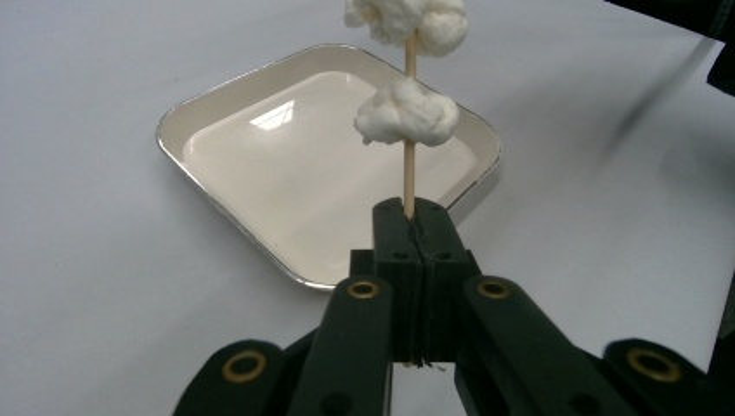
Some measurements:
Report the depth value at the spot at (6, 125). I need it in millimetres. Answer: roughly 212 mm
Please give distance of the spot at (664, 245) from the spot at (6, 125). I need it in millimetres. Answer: roughly 373 mm
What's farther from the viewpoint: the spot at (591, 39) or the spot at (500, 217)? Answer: the spot at (591, 39)
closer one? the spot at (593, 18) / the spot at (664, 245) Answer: the spot at (664, 245)
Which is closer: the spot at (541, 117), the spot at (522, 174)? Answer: the spot at (522, 174)
